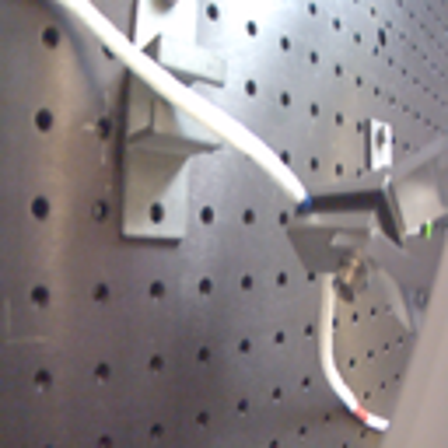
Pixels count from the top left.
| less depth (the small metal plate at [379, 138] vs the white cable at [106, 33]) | white cable |
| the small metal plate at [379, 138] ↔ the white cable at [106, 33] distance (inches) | 7.9 |
